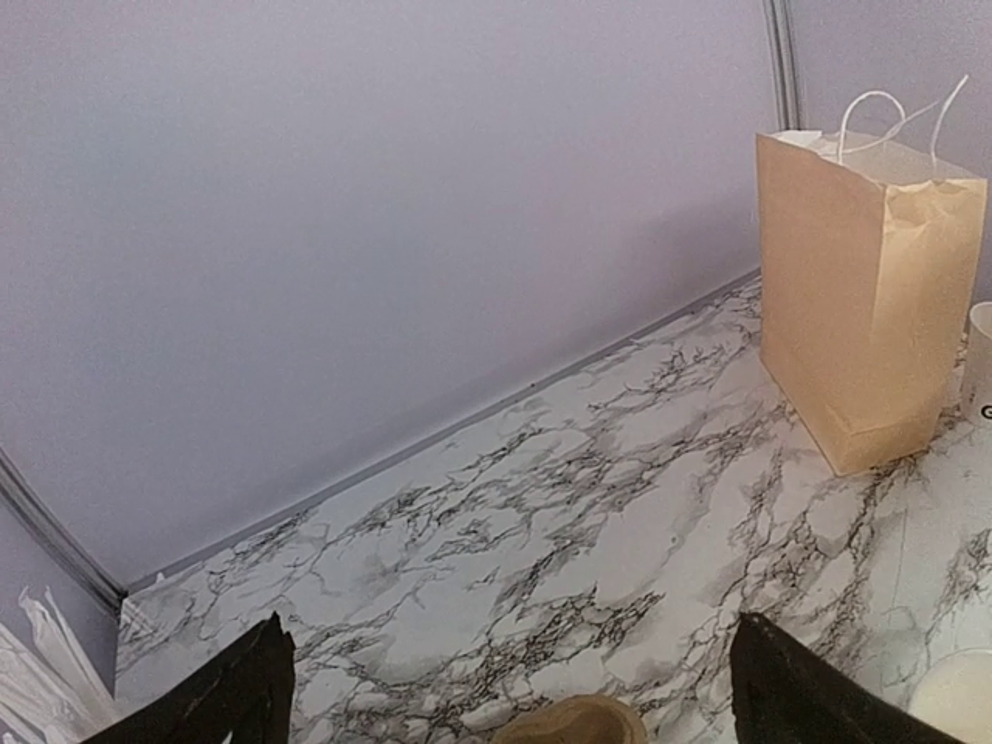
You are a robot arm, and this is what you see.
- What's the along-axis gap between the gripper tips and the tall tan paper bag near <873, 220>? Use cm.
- About 25.2 cm.
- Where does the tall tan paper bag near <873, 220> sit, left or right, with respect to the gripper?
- Right.
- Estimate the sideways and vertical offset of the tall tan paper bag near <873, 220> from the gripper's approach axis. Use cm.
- Right: 25.5 cm, then up: 6.8 cm.
